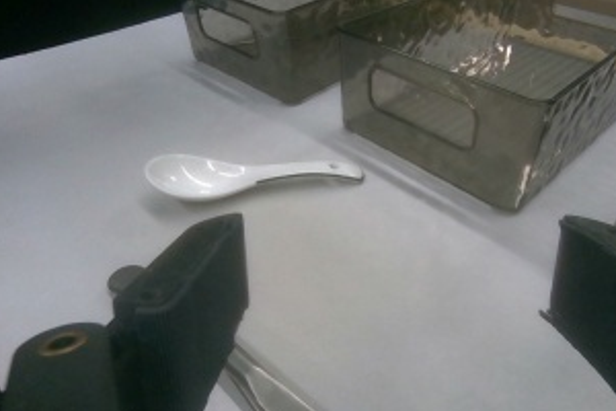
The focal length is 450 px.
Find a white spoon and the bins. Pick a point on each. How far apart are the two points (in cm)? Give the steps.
White spoon: at (233, 177), depth ≈ 29.2 cm
Bins: at (497, 169), depth ≈ 25.5 cm
Gap across the image ≈ 16.2 cm
Depth gap = 29.2 − 25.5 = 3.7 cm
Total distance = √(gap across the image² + depth gap²) = √(16.2² + 3.7²) = 16.6 cm
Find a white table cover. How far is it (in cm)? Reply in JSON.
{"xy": [417, 292], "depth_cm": 22.9}
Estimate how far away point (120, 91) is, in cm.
39.5
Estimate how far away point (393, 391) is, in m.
0.191
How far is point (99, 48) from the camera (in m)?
0.460
